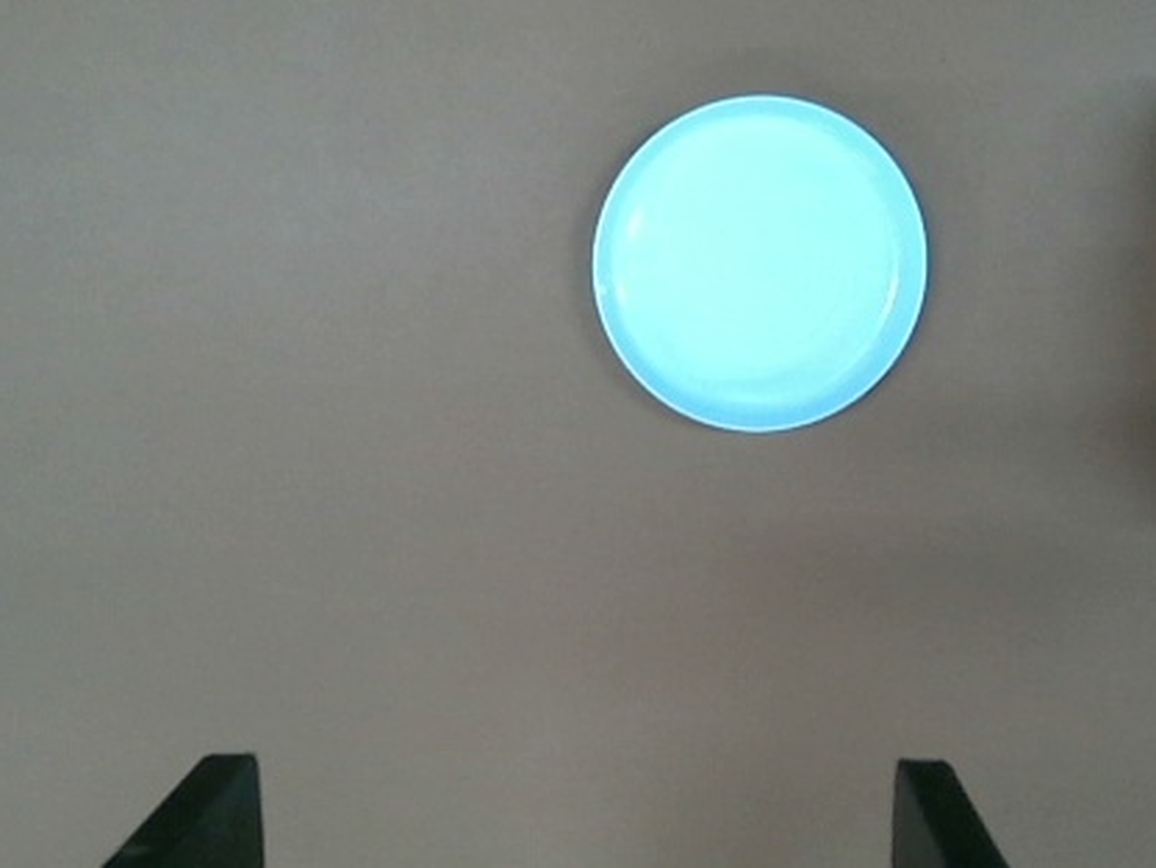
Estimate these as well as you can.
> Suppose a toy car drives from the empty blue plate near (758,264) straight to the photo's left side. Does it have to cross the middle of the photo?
yes
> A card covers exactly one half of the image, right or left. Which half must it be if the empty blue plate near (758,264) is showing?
left
